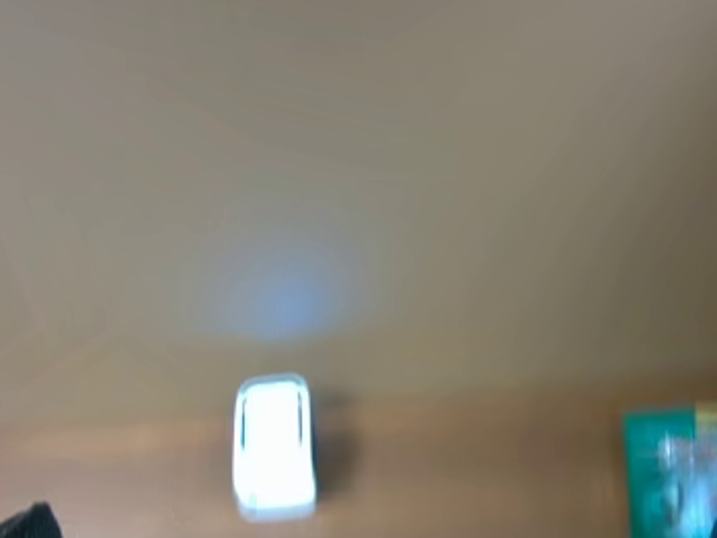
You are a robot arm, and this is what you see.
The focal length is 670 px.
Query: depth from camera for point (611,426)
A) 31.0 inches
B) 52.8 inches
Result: A
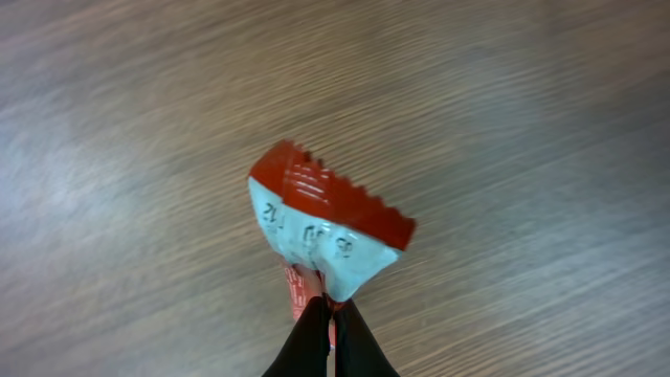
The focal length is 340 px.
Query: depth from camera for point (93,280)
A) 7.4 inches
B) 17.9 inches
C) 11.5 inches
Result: A
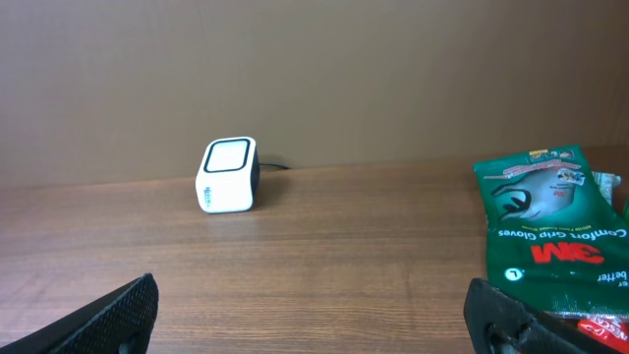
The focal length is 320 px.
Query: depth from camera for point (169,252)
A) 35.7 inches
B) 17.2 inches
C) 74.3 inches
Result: B
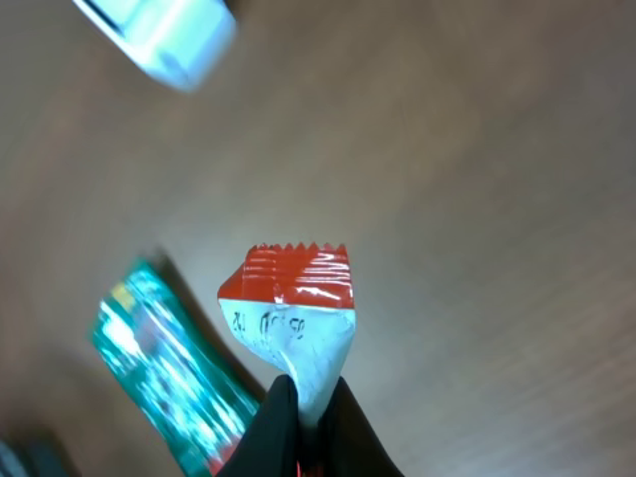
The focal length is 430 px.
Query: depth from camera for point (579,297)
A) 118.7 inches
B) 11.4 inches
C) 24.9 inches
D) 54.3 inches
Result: B
